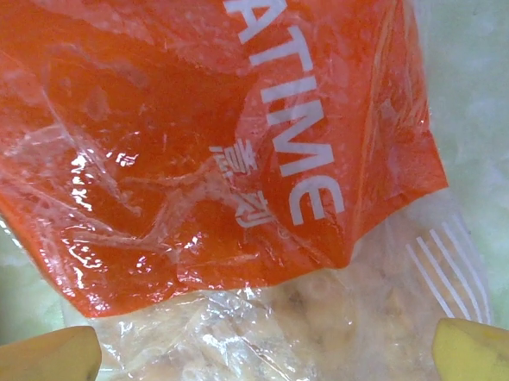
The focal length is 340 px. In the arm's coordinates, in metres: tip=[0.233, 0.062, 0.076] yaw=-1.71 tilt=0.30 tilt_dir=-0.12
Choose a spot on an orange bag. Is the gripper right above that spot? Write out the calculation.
Orange bag: pixel (240, 172)
Going straight down, the gripper lands at: (265, 310)
Gap right in the image: about -0.005 m
Gap up in the image: about 0.046 m
Image right, in the arm's axes = (cos(yaw), sin(yaw)) = (cos(-1.71), sin(-1.71)) = (-0.139, -0.990)
Image up, in the arm's axes = (-sin(yaw), cos(yaw)) = (0.990, -0.139)
Move = gap right * image right + gap up * image up = -0.005 * (-0.139, -0.990) + 0.046 * (0.990, -0.139) = (0.046, -0.001) m
Goal = tip + move = (0.233, 0.062) + (0.046, -0.001) = (0.279, 0.061) m
Distance to move = sqrt(0.046^2 + (-0.001)^2) = 0.046 m
Lined up (within 0.02 m)? 0.046 >= 0.02, so no
